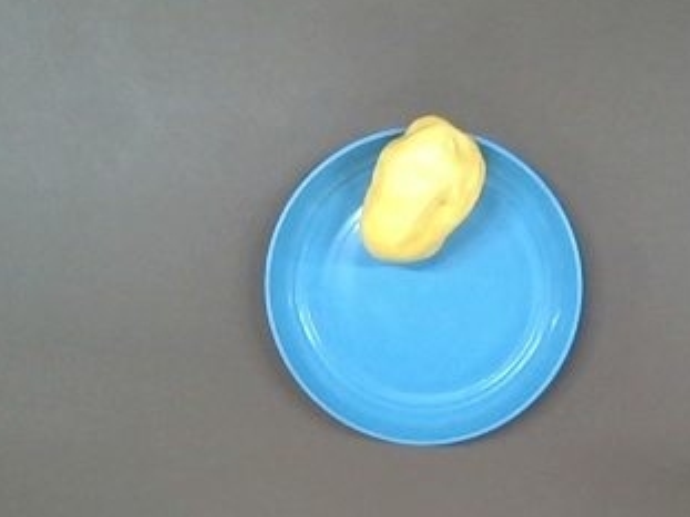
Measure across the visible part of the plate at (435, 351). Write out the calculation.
Real size ≈ 19.9 cm
Edge pixels: (267, 277), (579, 302)
Apparent size = √((579 - 267)² + (302 - 277)²) = 313 px
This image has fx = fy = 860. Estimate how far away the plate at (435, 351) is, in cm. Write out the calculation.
Distance = focal length · real size / apparent size = 860 · 19.9 / 313 = 54.7 cm
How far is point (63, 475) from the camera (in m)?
0.583
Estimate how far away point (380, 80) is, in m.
0.549
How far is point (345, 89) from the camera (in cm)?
54.9
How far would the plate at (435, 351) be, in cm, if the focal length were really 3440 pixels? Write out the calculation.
Distance = focal length · real size / apparent size = 3440 · 19.9 / 313 = 218.7 cm
